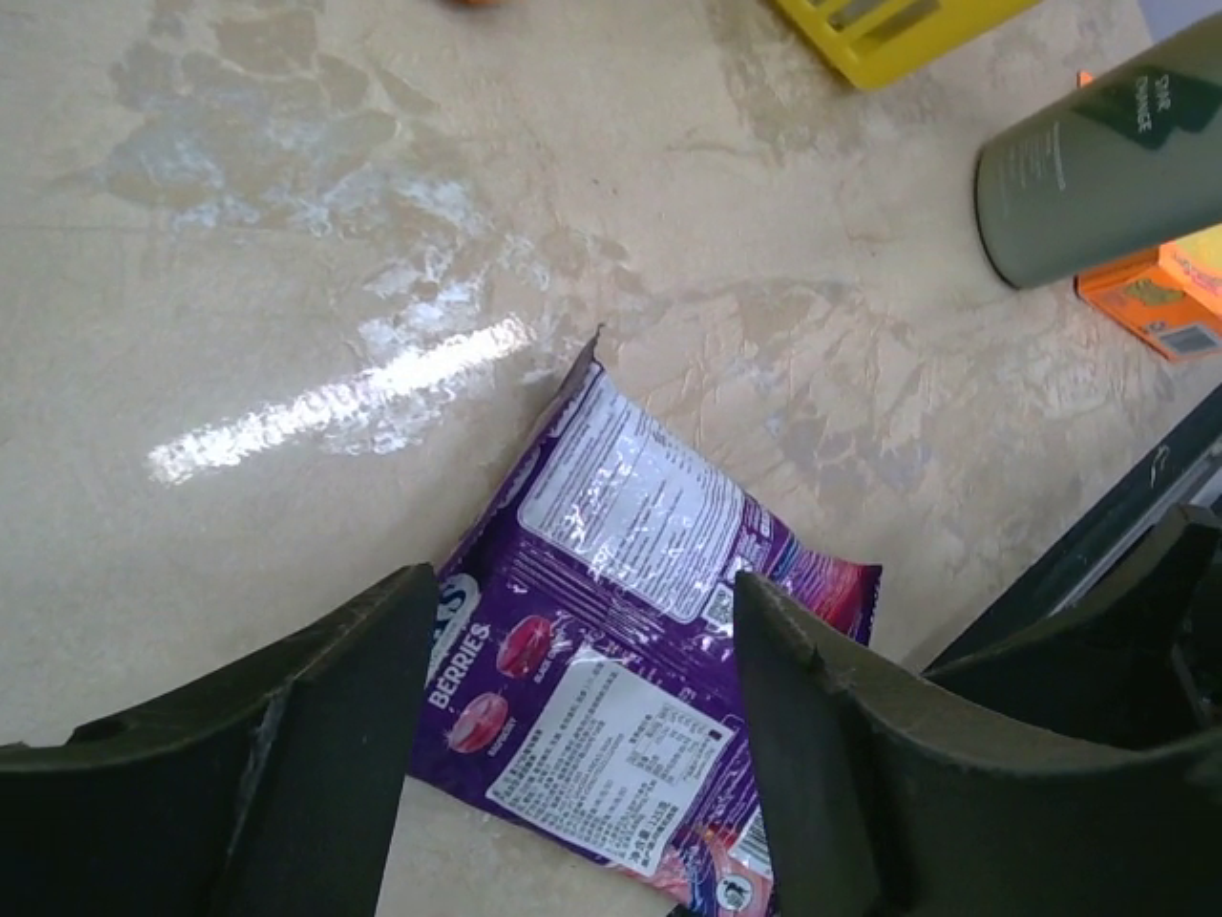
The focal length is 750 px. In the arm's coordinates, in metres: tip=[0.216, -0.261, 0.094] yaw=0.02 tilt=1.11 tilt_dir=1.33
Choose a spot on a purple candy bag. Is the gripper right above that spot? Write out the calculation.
Purple candy bag: pixel (583, 711)
Spot straight below the gripper: (488, 595)
Gap right in the picture ≈ 0.028 m
Gap up in the picture ≈ -0.032 m
Picture right, in the arm's axes = (cos(yaw), sin(yaw)) = (cos(0.02), sin(0.02)) = (1.000, 0.020)
Picture up, in the arm's axes = (-sin(yaw), cos(yaw)) = (-0.020, 1.000)
Move = gap right × picture right + gap up × picture up = 0.028 × (1.000, 0.020) + (-0.032) × (-0.020, 1.000) = (0.029, -0.031) m
Target = tip + move = (0.216, -0.261) + (0.029, -0.031) = (0.245, -0.292) m
Length of the move = √(0.029² + (-0.031)²) = 0.042 m
Lined up (within 0.02 m)? 0.042 ≥ 0.02, so no
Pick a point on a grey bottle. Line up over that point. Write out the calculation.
Grey bottle: pixel (1104, 176)
Spot straight below the gripper: (488, 595)
Gap right in the picture ≈ 0.253 m
Gap up in the picture ≈ 0.179 m
Picture right, in the arm's axes = (cos(yaw), sin(yaw)) = (cos(0.02), sin(0.02)) = (1.000, 0.020)
Picture up, in the arm's axes = (-sin(yaw), cos(yaw)) = (-0.020, 1.000)
Move = gap right × picture right + gap up × picture up = 0.253 × (1.000, 0.020) + 0.179 × (-0.020, 1.000) = (0.249, 0.184) m
Target = tip + move = (0.216, -0.261) + (0.249, 0.184) = (0.465, -0.077) m
Length of the move = √(0.249² + 0.184²) = 0.310 m
Lined up already (within 0.02 m)? 0.310 ≥ 0.02, so no
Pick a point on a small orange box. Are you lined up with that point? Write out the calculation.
Small orange box: pixel (1159, 291)
Spot straight below the gripper: (488, 595)
Gap right in the picture ≈ 0.356 m
Gap up in the picture ≈ 0.162 m
Picture right, in the arm's axes = (cos(yaw), sin(yaw)) = (cos(0.02), sin(0.02)) = (1.000, 0.020)
Picture up, in the arm's axes = (-sin(yaw), cos(yaw)) = (-0.020, 1.000)
Move = gap right × picture right + gap up × picture up = 0.356 × (1.000, 0.020) + 0.162 × (-0.020, 1.000) = (0.353, 0.169) m
Target = tip + move = (0.216, -0.261) + (0.353, 0.169) = (0.569, -0.092) m
Length of the move = √(0.353² + 0.169²) = 0.391 m
Lined up (within 0.02 m)? 0.391 ≥ 0.02, so no
